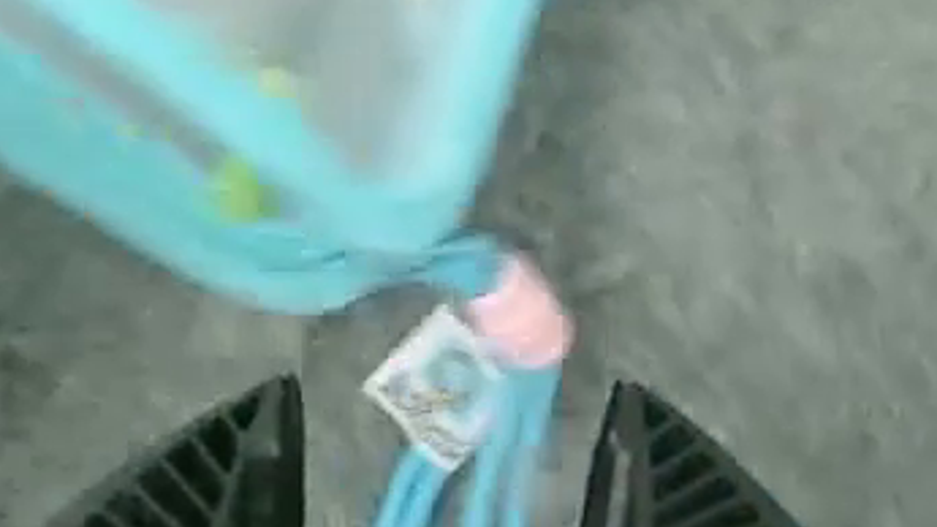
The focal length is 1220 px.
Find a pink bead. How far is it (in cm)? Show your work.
Position in the image: (517, 316)
Opposite edges: (494, 346), (553, 293)
Span in the image = sqrt((553 - 494)^2 + (346 - 293)^2) = 79 px
Physical span: about 1.8 cm
Depth = focal length * physical span / span in the image = 1220 * 1.8 / 79 = 27.8 cm
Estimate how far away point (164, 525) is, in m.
0.109
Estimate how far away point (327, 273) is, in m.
0.245
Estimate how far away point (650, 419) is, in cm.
13.0
